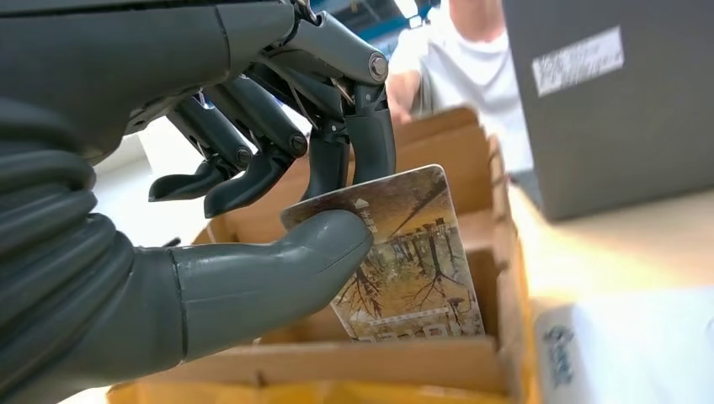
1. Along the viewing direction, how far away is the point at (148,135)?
The distance from the camera to the point at (148,135) is 45.0 cm.
